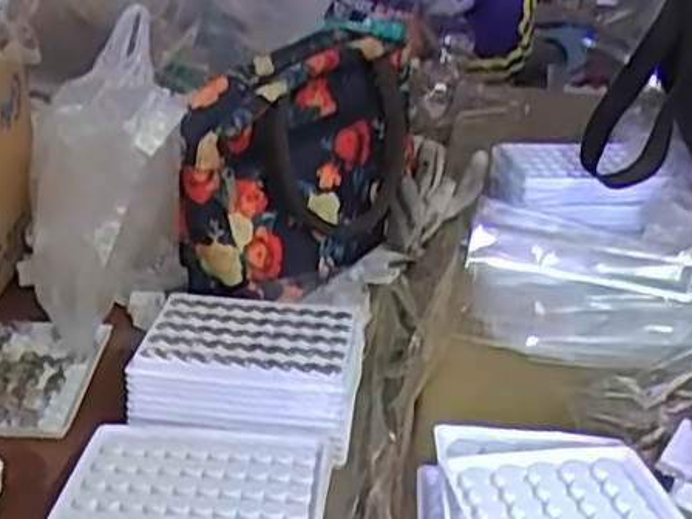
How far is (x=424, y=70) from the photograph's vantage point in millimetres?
1059

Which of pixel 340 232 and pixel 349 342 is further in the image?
pixel 340 232

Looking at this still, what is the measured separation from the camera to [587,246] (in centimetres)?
67.5

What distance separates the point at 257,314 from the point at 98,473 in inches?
5.56

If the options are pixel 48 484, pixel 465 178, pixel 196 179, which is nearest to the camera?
pixel 48 484

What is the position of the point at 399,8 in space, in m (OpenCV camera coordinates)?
(0.087, -0.410, 1.570)

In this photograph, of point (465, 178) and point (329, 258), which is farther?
point (465, 178)

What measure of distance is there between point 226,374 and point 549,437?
0.18 meters

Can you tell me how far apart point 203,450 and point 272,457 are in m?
0.04

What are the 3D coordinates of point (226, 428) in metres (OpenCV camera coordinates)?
(-0.066, 0.093, 0.526)

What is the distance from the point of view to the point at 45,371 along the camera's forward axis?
1.972ft

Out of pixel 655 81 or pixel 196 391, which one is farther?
pixel 655 81

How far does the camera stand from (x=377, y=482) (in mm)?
516

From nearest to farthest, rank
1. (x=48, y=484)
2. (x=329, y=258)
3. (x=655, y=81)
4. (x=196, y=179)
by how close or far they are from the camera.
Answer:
(x=48, y=484) < (x=196, y=179) < (x=329, y=258) < (x=655, y=81)

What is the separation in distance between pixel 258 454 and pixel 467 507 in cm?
13.4

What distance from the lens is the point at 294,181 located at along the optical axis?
0.66m

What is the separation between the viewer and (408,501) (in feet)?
1.51

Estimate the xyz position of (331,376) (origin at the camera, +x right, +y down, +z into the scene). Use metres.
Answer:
(-0.008, 0.065, 0.531)

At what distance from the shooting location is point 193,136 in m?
0.60

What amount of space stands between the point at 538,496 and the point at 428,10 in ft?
3.87

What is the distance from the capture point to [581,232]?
2.235ft

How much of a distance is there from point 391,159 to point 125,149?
216mm

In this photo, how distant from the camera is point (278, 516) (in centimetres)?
46.3
